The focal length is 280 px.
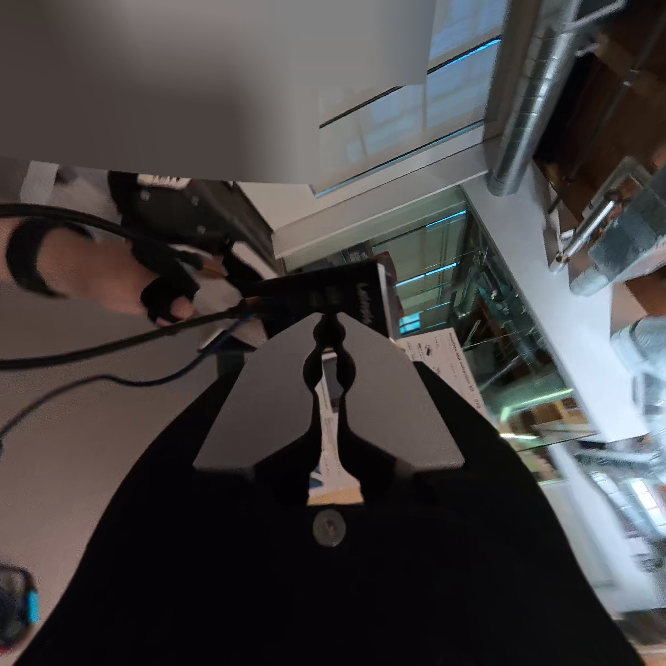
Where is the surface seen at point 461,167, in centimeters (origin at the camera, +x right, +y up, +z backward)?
(147.4, 189.1, -319.7)

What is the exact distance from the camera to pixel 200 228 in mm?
214

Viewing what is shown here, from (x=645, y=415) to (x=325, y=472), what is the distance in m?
2.749

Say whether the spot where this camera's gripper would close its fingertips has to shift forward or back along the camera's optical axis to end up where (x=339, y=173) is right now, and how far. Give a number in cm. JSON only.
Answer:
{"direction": "forward", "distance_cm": 312.1}

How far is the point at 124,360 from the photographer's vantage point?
17.98 inches

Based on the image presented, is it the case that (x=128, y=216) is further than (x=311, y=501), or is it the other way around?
(x=311, y=501)

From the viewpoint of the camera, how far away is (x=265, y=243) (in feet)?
11.420

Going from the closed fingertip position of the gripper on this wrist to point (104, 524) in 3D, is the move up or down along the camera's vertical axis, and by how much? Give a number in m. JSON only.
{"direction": "down", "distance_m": 0.045}

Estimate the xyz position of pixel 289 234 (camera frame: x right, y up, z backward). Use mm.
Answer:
(-571, 1291, -3667)

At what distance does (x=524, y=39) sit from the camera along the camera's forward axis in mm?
2404

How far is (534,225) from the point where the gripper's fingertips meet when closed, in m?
3.599

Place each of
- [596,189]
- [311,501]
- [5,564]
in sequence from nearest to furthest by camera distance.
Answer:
1. [5,564]
2. [311,501]
3. [596,189]

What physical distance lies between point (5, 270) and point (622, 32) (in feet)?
11.266

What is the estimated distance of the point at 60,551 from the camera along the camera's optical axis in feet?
1.036

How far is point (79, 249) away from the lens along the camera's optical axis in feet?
0.721

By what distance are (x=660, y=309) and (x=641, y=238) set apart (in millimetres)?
1112

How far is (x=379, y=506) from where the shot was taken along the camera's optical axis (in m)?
0.053

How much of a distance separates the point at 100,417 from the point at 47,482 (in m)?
0.091

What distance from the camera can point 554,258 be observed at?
107.22 inches

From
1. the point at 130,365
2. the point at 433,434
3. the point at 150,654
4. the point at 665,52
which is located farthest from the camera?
the point at 665,52

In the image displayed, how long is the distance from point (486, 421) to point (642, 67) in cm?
312.0

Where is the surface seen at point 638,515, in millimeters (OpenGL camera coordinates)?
(2742, -1635, -2506)

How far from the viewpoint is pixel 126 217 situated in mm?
188

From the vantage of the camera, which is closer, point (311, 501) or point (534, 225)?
point (311, 501)

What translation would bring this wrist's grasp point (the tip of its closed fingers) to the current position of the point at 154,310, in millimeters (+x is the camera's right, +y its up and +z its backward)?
(-120, 8, -45)

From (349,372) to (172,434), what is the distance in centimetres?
5.3
